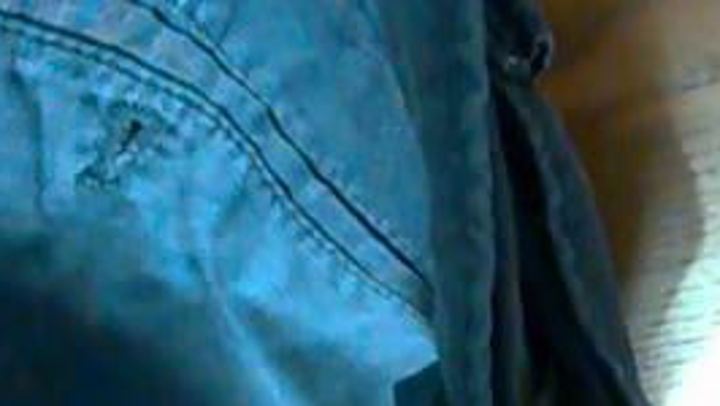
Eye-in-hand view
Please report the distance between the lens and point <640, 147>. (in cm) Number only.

16.5

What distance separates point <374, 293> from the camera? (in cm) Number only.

19.5

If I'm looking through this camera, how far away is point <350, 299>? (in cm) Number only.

20.0

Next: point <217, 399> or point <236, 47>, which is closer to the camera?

point <236, 47>

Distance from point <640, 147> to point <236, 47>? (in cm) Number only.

8.2

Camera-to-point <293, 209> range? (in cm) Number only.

19.3

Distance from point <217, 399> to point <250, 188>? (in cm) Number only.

6.8

